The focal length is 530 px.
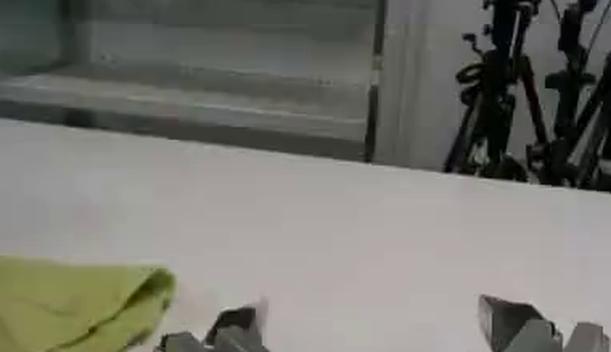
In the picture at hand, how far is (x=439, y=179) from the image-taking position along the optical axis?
1.942 feet

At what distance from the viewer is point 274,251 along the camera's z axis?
0.424m

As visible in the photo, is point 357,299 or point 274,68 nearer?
point 357,299

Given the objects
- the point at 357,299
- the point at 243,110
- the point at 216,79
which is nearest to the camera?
the point at 357,299

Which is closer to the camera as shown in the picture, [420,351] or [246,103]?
[420,351]

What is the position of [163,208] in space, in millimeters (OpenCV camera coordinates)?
(-127, 30, 497)

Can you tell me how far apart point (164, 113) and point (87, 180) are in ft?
2.128

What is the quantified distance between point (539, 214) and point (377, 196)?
164 millimetres

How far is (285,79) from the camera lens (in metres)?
1.453

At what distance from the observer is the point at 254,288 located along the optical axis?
1.215 feet

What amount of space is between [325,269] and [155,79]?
3.720 feet

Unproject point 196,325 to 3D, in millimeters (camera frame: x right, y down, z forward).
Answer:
(-65, 91, 328)

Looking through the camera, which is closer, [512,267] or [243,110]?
[512,267]

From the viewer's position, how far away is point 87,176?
1.860 feet

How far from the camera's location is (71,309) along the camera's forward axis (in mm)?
335

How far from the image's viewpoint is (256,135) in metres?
1.521

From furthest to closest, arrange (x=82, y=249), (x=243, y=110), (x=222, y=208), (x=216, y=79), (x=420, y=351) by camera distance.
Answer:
(x=216, y=79) > (x=243, y=110) > (x=222, y=208) > (x=82, y=249) > (x=420, y=351)

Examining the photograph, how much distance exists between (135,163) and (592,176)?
0.953m

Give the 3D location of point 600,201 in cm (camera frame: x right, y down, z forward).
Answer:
(32.0, 2.7, 54.5)

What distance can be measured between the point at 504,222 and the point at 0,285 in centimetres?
40.4

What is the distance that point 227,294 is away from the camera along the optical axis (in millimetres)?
363

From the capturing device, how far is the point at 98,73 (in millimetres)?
1454

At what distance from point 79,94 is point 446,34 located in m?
0.945
